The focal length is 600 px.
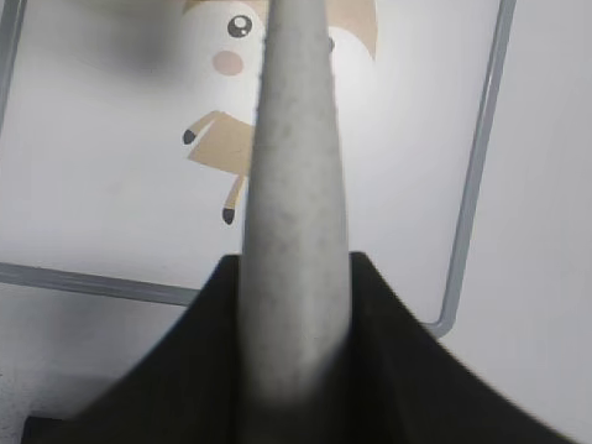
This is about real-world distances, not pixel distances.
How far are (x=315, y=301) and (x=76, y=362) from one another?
0.666ft

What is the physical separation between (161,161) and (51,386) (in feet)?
0.350

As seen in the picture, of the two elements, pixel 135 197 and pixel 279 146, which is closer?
pixel 279 146

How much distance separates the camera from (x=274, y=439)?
0.091m

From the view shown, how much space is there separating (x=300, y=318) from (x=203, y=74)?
187mm

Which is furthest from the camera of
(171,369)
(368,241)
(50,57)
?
(368,241)

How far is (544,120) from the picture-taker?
0.292 meters

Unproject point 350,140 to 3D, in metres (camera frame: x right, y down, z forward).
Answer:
(0.025, -0.037, 0.274)

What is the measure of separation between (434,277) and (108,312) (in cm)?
14.9

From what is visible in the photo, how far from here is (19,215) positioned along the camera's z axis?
0.252m

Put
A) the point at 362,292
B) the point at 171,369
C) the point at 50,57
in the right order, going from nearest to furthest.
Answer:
the point at 171,369, the point at 362,292, the point at 50,57

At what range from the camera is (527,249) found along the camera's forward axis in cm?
29.7

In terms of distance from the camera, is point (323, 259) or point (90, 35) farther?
point (90, 35)

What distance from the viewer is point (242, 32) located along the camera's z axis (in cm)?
26.1

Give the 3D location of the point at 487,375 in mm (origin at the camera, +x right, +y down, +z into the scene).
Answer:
(92, 74, 300)

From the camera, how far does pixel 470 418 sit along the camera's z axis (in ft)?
0.225

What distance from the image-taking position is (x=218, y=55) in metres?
0.260

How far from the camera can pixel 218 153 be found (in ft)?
0.867

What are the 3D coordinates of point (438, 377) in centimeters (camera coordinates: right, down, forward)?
(1.8, 1.9, 7.8)

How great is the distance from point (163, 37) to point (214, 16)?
24mm

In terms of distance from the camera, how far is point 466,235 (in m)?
0.289
